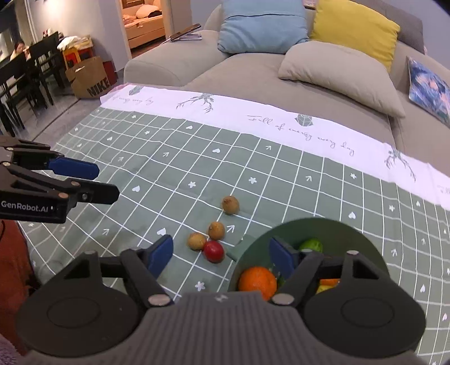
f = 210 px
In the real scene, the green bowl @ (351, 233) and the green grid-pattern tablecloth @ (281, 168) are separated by 19.9 centimetres, point to point.
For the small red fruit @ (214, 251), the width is 3.3 centimetres.
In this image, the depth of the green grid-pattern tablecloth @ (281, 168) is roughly 39.0 centimetres.
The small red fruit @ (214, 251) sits 27.8 centimetres from the camera.
